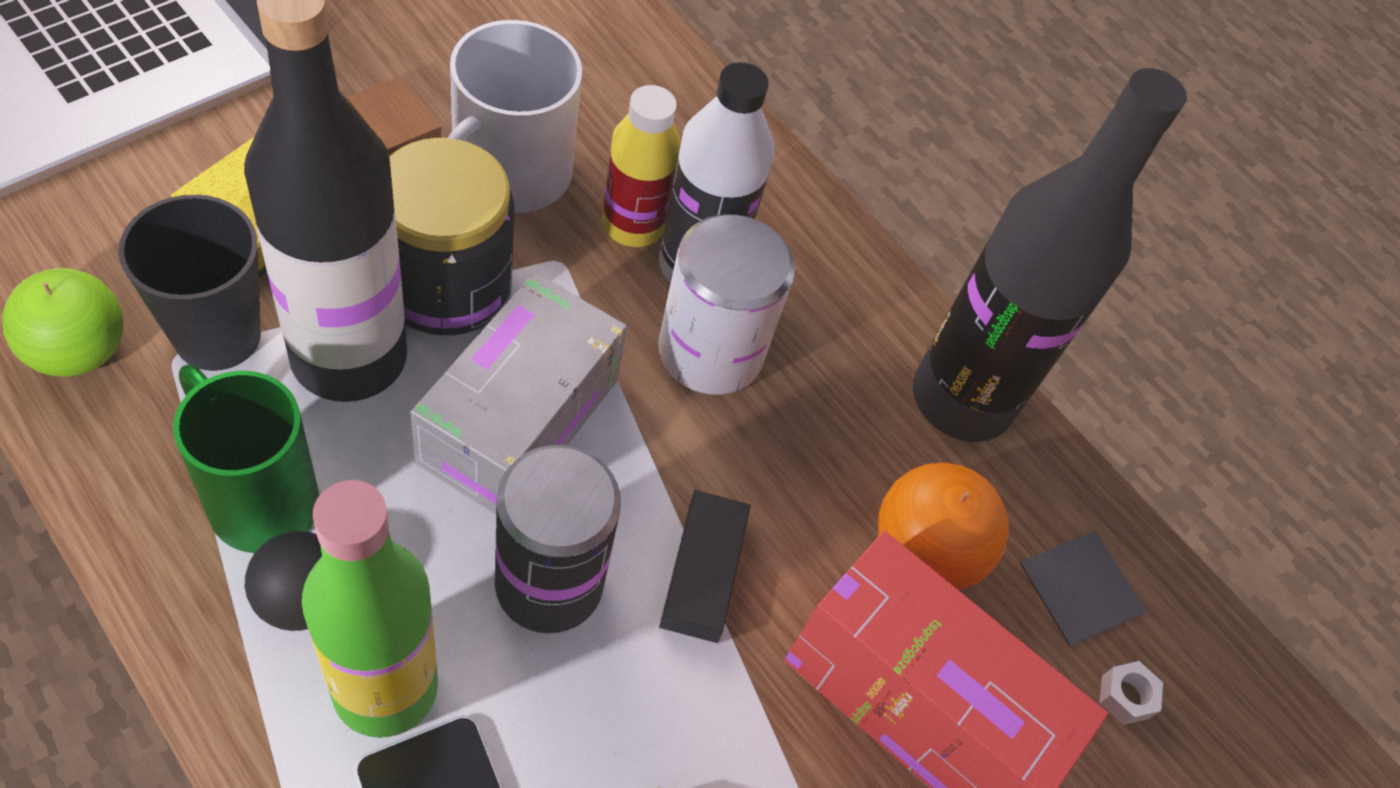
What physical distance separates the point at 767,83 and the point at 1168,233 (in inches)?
68.12

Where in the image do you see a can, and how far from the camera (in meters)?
(554, 537), 0.659 meters

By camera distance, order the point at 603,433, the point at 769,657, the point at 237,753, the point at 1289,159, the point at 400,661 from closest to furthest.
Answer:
1. the point at 400,661
2. the point at 237,753
3. the point at 769,657
4. the point at 603,433
5. the point at 1289,159

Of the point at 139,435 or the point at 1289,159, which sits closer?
the point at 139,435

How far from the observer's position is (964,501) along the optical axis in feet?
2.503

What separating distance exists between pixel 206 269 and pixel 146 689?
267 millimetres

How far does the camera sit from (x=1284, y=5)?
2684 mm

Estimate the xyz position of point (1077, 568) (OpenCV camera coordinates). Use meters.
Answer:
(0.248, 0.115, 0.833)

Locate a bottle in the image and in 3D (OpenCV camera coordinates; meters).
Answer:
[369, 615], at (-0.151, 0.101, 0.580)

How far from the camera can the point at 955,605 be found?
0.706 meters

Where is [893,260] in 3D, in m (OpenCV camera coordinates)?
(0.145, -0.100, 0.948)

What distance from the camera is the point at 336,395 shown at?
0.812 m

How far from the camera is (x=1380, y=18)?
2709mm

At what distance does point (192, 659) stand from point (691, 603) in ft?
0.943

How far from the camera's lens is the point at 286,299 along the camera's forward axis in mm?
733

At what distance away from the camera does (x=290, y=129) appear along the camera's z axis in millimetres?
632

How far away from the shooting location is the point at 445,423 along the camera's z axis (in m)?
0.745

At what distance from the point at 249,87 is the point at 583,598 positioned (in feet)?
1.581

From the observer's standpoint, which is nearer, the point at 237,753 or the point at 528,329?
the point at 237,753
